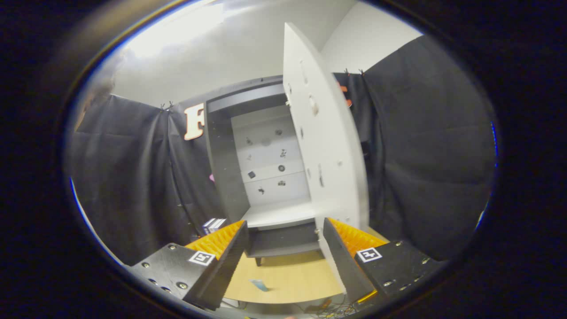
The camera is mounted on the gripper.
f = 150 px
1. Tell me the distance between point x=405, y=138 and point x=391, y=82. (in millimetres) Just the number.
459
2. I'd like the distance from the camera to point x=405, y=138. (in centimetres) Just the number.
71.3
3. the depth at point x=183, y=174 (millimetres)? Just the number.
884
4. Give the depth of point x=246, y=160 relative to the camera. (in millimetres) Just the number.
819
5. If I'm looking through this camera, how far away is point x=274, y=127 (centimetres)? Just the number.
82.6
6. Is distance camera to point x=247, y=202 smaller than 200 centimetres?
Yes.
